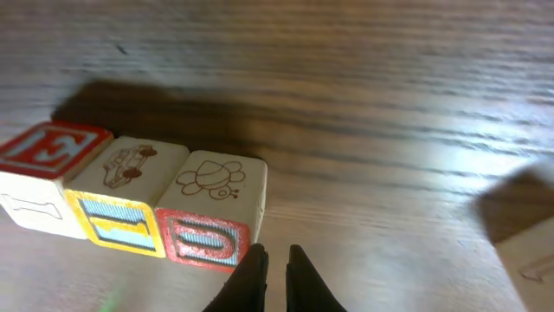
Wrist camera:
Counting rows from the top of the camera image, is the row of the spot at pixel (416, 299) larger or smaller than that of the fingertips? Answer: larger
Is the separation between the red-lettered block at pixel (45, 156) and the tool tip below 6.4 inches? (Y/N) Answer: Y
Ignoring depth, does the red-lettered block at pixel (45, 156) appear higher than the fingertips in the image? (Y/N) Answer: Y
